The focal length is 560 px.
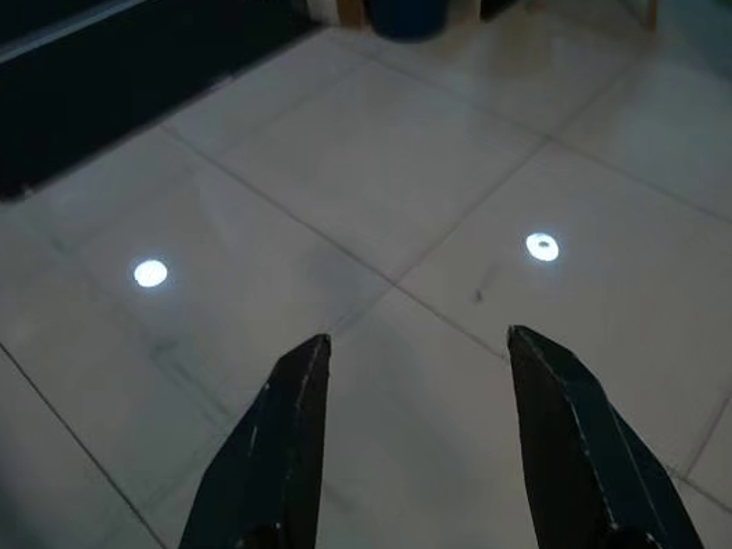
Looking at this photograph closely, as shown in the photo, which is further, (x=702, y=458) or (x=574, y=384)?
(x=702, y=458)

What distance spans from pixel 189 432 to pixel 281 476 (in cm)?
87.6

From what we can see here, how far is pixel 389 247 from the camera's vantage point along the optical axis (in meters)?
1.072

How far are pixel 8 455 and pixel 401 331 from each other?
64.7cm

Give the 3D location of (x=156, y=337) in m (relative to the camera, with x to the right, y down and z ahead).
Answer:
(-0.363, 0.109, 0.975)

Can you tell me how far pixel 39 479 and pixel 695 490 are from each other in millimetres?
982

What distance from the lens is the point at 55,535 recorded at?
81.8cm

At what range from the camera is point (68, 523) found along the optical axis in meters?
0.824

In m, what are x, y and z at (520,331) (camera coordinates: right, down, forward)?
(0.030, 0.011, 0.108)

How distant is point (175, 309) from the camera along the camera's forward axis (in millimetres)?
1008

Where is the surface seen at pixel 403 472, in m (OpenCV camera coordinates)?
(0.055, 0.294, 0.829)

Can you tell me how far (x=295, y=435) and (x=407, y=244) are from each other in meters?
1.004

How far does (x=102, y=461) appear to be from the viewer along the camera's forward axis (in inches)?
33.96

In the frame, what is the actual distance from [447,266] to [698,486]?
0.522m

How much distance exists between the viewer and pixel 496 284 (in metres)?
1.010

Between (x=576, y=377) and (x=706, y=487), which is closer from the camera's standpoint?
(x=576, y=377)

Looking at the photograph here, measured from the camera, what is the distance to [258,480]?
0.071m

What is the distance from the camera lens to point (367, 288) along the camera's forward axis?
1.019 m

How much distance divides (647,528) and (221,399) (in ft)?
2.944

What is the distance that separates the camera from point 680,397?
878mm
